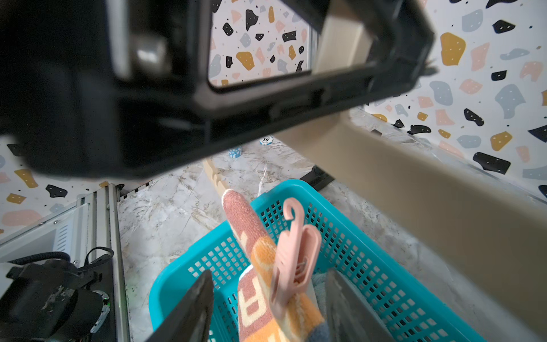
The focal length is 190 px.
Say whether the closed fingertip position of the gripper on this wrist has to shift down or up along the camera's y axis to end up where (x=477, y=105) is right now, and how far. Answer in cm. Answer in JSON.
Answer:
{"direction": "up", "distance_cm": 17.3}

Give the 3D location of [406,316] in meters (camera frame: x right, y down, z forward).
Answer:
(0.163, 0.163, 0.228)

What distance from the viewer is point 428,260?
0.32m

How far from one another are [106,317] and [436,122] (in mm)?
772

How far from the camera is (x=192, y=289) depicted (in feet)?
0.26

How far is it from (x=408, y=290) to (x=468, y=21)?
45.6cm

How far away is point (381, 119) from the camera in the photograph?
22.53 inches

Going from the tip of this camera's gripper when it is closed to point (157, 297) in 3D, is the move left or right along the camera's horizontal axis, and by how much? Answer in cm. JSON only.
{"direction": "left", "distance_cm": 14.0}

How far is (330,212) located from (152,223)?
39.2cm

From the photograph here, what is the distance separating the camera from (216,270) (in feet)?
0.99

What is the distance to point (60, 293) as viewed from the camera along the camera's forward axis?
0.805 feet

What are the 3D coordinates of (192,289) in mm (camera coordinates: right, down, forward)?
(-32, 46, 79)

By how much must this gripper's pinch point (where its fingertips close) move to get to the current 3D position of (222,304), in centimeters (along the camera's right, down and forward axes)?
(-7.8, 15.4, 21.8)

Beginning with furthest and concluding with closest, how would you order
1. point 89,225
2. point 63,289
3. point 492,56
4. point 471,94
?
point 89,225 > point 471,94 > point 492,56 > point 63,289

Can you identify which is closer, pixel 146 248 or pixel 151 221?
pixel 146 248

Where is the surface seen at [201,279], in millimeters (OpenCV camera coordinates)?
(-30, 45, 84)

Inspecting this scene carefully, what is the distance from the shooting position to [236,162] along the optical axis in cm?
52.4

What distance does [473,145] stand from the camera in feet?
1.40

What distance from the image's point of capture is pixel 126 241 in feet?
1.36

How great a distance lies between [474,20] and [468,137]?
217 mm

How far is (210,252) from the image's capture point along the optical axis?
28.1cm

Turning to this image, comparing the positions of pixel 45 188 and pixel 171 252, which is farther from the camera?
pixel 45 188

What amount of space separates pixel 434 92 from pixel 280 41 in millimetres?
427

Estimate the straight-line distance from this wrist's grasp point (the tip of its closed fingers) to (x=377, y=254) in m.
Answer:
0.20

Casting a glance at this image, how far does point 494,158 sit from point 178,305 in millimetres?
619

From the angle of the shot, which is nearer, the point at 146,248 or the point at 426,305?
the point at 426,305

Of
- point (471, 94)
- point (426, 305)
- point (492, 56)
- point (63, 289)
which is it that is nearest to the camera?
point (426, 305)
